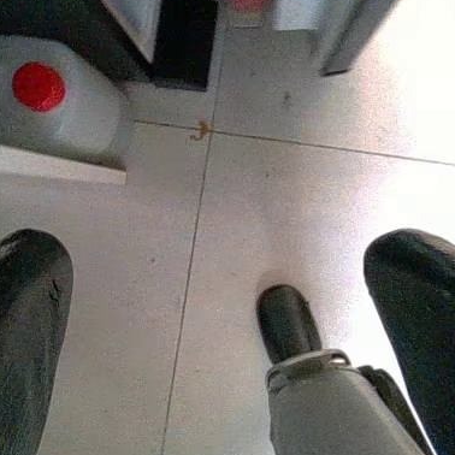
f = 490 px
[request] Can you tell whether the red cap at pixel [36, 82] is broader than 1.4 inches?
[reply] yes
[request] How far is the red cap at pixel [36, 82] from where the picture was taken (inches)?
[reply] 17.1 inches
